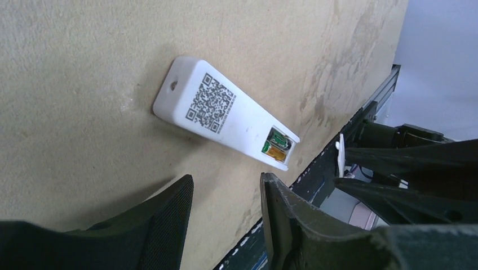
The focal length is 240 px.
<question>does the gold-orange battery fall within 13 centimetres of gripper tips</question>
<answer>Yes.</answer>
